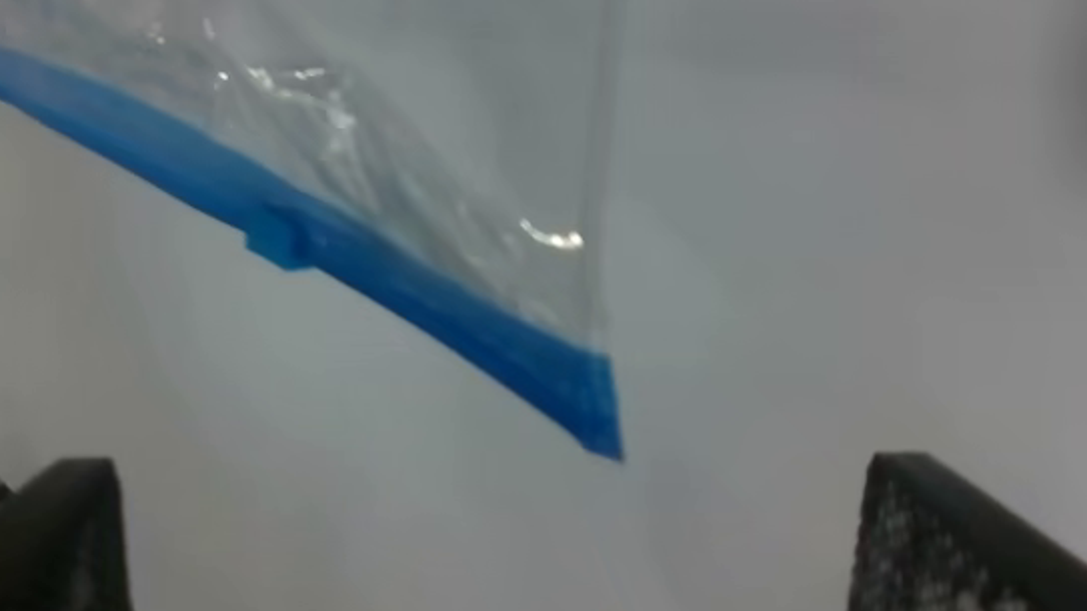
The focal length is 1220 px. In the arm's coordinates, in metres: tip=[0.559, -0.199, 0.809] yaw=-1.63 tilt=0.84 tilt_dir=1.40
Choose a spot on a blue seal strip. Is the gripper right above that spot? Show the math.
Blue seal strip: at (501, 355)
Spot straight below the gripper: (884, 319)
Offset right in the image: about -0.075 m
Offset up in the image: about -0.033 m
Image right, in the arm's axes = (cos(yaw), sin(yaw)) = (cos(-1.63), sin(-1.63)) = (-0.059, -0.998)
Image up, in the arm's axes = (-sin(yaw), cos(yaw)) = (0.998, -0.059)
Move = offset right * image right + offset up * image up = -0.075 * (-0.059, -0.998) + (-0.033) * (0.998, -0.059) = (-0.029, 0.077) m
New position = tip + move = (0.559, -0.199) + (-0.029, 0.077) = (0.530, -0.122) m
Distance to move = sqrt((-0.029)^2 + 0.077^2) = 0.082 m
Lined up (within 0.02 m)? 0.082 >= 0.02, so no
